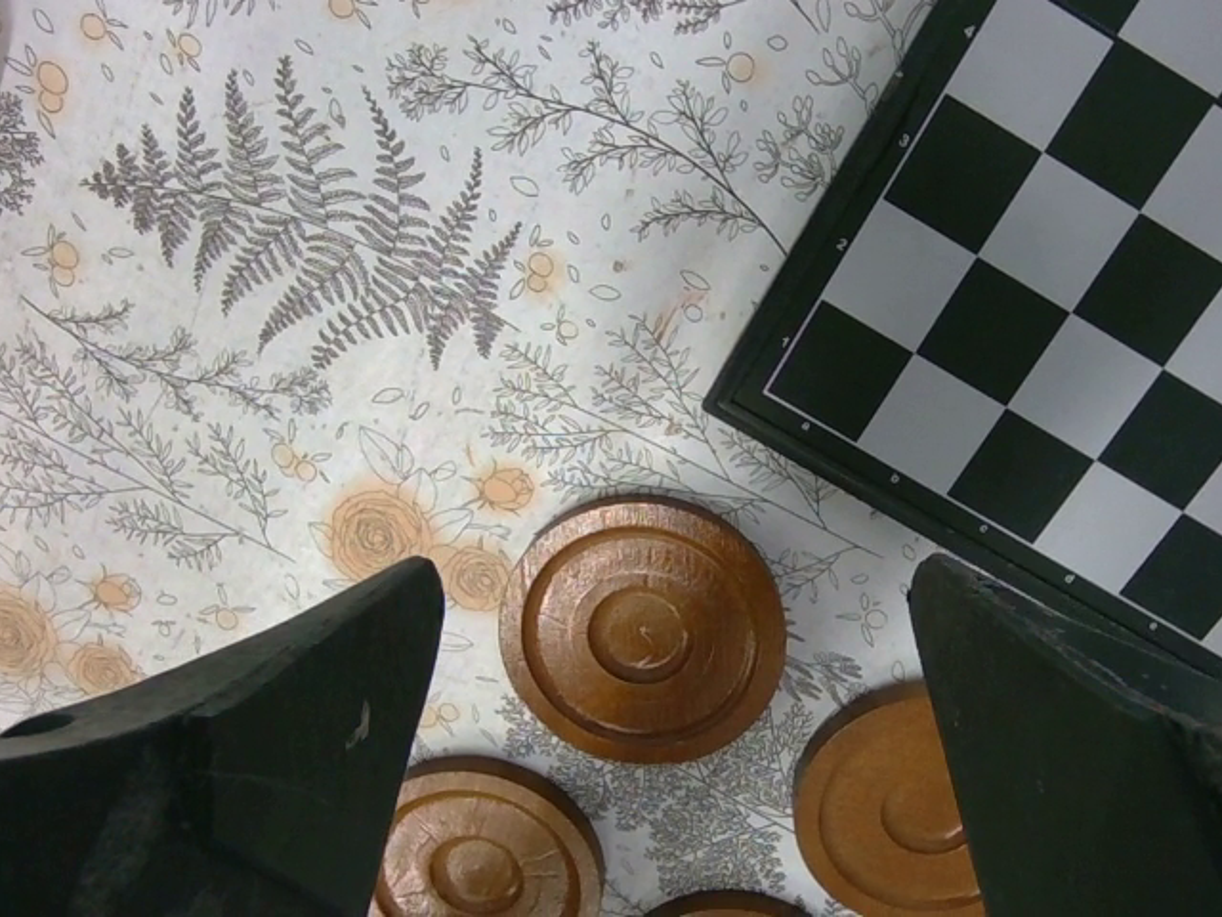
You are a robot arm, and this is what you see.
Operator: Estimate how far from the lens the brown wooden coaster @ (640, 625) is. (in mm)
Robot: I'd estimate 317 mm.
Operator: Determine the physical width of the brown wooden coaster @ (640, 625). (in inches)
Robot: Something like 4.2 in.
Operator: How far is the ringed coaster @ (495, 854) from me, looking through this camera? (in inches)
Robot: Around 13.7 in.
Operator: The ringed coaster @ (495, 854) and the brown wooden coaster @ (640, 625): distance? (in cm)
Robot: It comes to 12.5 cm.
